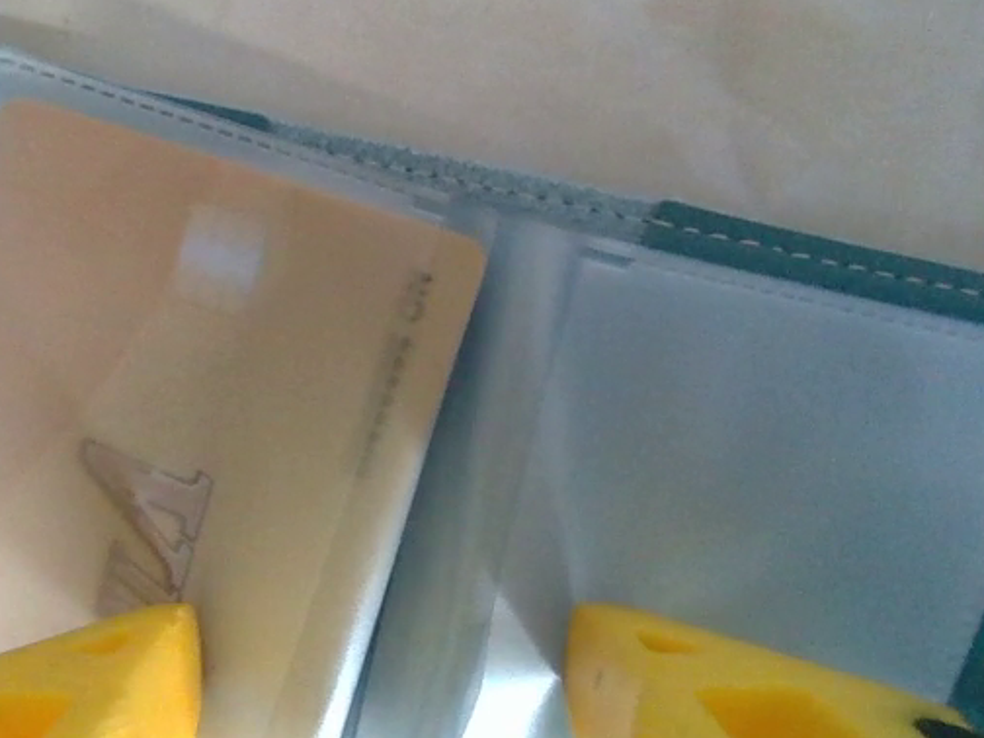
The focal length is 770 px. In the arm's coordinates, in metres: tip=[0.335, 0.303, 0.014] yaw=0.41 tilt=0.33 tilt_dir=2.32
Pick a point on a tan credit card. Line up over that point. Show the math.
Tan credit card: at (205, 352)
Where the gripper would land: (386, 641)
Offset right in the image ~ -0.019 m
Offset up in the image ~ 0.036 m
Image right, in the arm's axes = (cos(yaw), sin(yaw)) = (cos(0.41), sin(0.41)) = (0.917, 0.399)
Image up, in the arm's axes = (-sin(yaw), cos(yaw)) = (-0.399, 0.917)
Move = offset right * image right + offset up * image up = -0.019 * (0.917, 0.399) + 0.036 * (-0.399, 0.917) = (-0.032, 0.025) m
New position = tip + move = (0.335, 0.303) + (-0.032, 0.025) = (0.303, 0.328) m
Distance to move = sqrt((-0.032)**2 + 0.025**2) = 0.041 m
Lined up already (within 0.02 m)? 0.041 >= 0.02, so no
